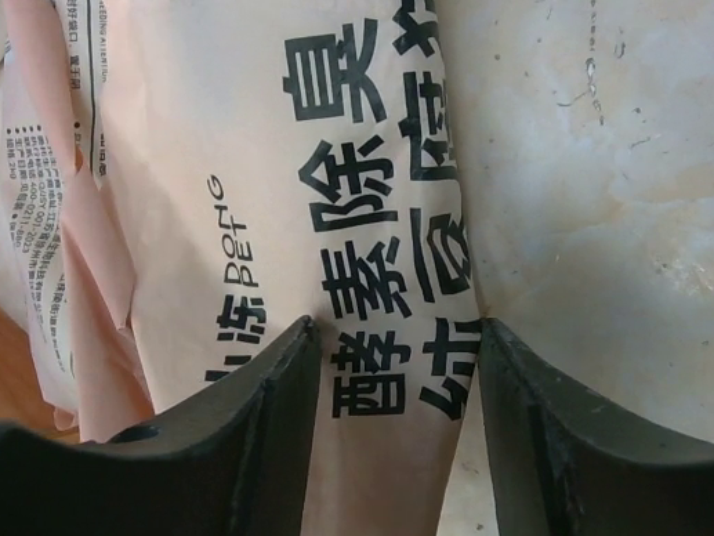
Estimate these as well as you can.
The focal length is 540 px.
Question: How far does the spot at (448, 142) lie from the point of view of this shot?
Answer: 143 millimetres.

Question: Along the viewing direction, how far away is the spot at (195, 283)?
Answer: 162 millimetres.

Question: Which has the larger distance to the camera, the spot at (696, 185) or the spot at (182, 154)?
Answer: The spot at (182, 154).

